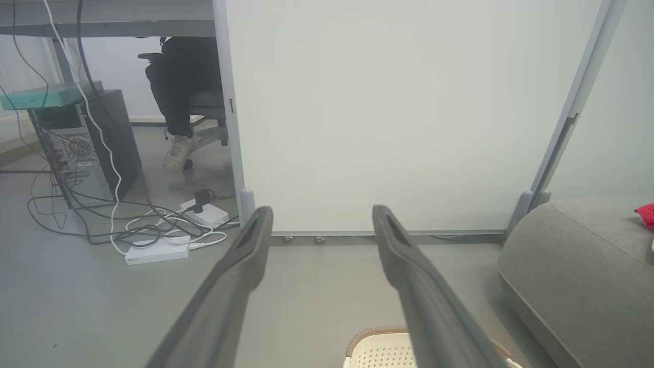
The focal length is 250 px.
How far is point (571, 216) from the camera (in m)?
0.507
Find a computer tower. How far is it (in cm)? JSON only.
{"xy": [75, 151], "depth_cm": 96.6}
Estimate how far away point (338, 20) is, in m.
0.579
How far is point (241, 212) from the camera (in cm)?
81.2
